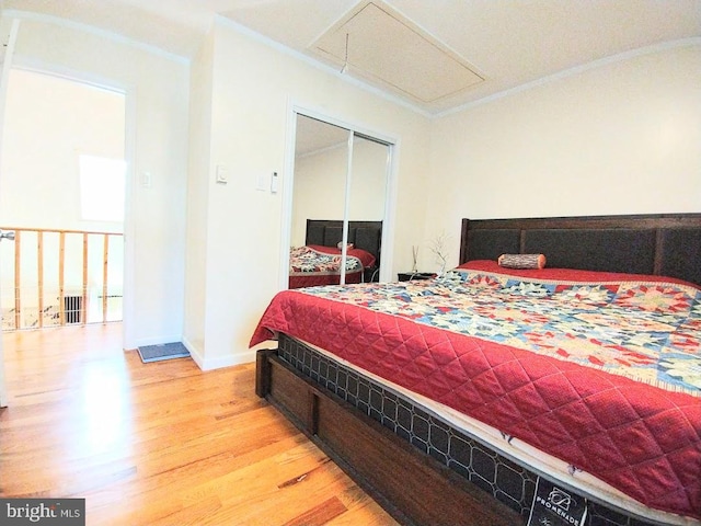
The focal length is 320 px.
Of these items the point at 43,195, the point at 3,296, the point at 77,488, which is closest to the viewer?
the point at 77,488

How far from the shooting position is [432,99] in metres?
3.24

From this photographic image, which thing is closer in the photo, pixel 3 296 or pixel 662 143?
pixel 662 143

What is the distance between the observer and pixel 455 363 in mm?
980

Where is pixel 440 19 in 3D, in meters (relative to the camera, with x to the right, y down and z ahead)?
(0.59, -1.59, 2.07)

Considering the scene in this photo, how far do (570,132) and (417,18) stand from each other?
61.5 inches

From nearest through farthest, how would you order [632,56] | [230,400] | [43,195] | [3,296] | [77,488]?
[77,488], [230,400], [632,56], [3,296], [43,195]

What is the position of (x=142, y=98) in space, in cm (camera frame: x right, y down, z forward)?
(-168, -133, 256)

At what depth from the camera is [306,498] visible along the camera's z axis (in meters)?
1.21

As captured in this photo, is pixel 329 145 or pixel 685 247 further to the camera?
pixel 329 145

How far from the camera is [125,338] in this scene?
2.60 meters

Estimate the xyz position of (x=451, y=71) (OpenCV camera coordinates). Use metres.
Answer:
(0.86, -1.63, 2.70)

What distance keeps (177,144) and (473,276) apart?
2747 mm

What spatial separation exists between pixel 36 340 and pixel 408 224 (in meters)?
3.58

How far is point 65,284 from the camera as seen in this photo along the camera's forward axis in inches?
156

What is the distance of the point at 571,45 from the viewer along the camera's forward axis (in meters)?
2.27

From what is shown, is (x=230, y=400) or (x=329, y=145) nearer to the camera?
(x=230, y=400)

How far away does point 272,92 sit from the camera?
245 cm

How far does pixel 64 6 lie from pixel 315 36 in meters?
1.67

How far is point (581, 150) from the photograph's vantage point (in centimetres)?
255

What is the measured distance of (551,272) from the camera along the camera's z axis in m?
2.32

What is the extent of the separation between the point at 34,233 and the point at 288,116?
4.11 m

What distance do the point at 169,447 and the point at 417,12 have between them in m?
2.80
